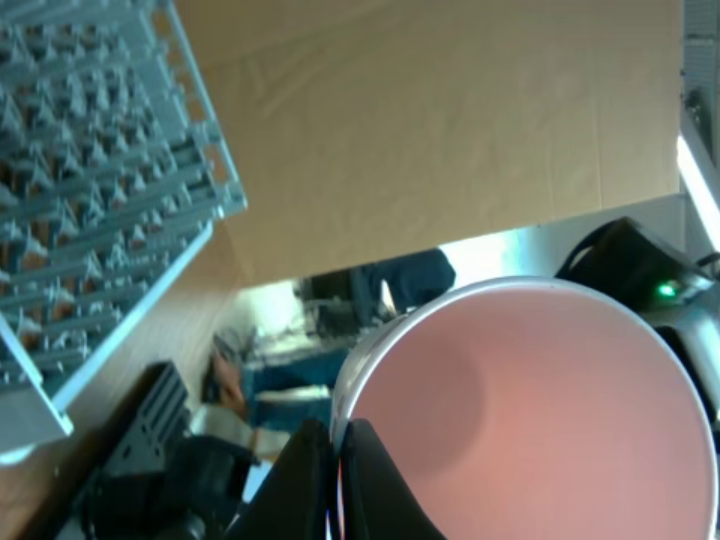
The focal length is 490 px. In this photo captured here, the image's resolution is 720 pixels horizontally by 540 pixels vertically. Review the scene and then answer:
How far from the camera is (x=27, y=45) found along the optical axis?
1.542 ft

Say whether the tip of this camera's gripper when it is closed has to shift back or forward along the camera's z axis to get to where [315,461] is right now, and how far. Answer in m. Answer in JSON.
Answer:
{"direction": "back", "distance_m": 0.020}

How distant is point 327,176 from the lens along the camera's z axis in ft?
2.810

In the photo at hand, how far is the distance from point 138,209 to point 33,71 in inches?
6.93

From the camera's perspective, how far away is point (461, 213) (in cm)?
87.7

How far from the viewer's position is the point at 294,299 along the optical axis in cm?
354.4

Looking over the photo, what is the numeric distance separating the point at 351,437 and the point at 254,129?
0.804m

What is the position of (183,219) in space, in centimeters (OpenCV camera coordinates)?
(-24.2, -6.9, 65.4)

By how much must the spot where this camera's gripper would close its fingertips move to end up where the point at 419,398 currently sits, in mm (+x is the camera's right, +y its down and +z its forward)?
(22, 0, 34)

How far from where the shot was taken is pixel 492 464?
0.131 meters

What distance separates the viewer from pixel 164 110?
0.690 meters

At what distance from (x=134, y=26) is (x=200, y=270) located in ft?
1.192

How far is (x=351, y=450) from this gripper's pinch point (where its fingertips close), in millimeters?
19

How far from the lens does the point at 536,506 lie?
0.413ft

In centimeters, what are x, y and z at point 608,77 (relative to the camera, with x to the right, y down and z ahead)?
(38.2, -29.8, 77.1)

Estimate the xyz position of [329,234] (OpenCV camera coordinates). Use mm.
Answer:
(-58, -65, 906)

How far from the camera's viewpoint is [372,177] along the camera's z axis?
855mm

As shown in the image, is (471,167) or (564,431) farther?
(471,167)

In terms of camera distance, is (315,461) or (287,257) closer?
(315,461)

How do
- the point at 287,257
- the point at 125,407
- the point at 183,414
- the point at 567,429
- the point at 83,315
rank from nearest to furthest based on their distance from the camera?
the point at 567,429
the point at 83,315
the point at 125,407
the point at 183,414
the point at 287,257

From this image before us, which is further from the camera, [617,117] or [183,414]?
[617,117]

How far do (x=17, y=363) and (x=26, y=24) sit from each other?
37.8cm

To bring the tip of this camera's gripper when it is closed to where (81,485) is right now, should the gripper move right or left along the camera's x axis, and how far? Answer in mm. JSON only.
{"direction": "left", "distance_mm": 253}

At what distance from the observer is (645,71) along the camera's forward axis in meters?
0.766

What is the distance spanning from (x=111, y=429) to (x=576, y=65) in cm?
81.4

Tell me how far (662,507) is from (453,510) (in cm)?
4.7

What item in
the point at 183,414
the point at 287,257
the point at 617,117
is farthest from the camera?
the point at 287,257
